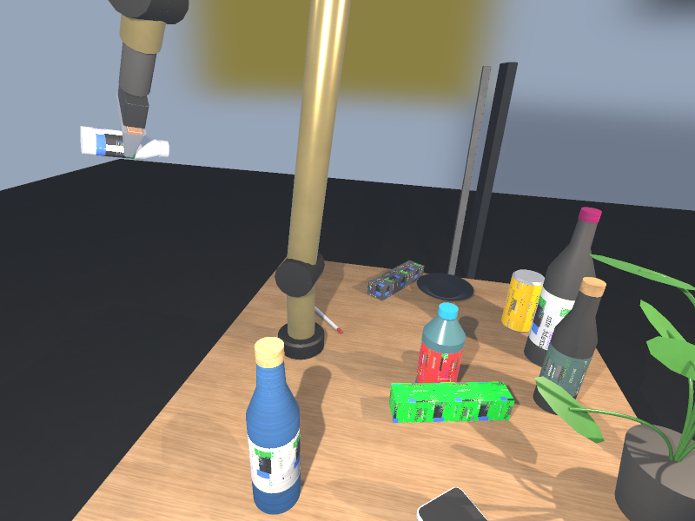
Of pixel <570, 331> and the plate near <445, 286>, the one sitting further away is the plate near <445, 286>.
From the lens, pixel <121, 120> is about 66.6 centimeters away.
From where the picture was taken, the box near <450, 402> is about 60.5 centimeters away.
